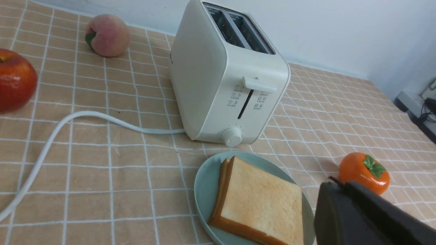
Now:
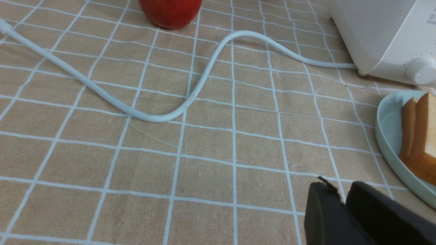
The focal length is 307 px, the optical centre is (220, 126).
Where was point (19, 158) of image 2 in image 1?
out of view
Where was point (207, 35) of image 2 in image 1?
[46, 114]
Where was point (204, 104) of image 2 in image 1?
[35, 198]
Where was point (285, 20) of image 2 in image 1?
[130, 86]
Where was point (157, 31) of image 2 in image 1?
out of view
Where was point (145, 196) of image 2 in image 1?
out of view
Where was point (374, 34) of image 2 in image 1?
[195, 111]
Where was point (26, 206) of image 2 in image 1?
out of view
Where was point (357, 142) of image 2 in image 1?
[180, 206]
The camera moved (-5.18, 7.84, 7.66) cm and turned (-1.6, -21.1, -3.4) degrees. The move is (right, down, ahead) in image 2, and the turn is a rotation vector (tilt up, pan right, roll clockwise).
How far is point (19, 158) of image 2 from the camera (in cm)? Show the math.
Match in image 1: out of view, so can't triangulate
Depth by eye ≈ 20.5 cm
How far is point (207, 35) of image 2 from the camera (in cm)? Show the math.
Match in image 1: (46, 114)
Lens distortion: small
Corrected for the turn = (46, 114) rotated by (1.6, 21.1, 3.4) degrees = (175, 101)
Shift in y = 101 - 35 = 66 px
Pixels from centre = 101 - 126 = -25 px
Depth = (focal length * move down - pixels from centre * move ahead) / shift = (307 * 7.84 - (-25) * 7.66) / 66 = (2406.88 - (-191.5)) / 66 = 2598.38 / 66 = 39.4 cm
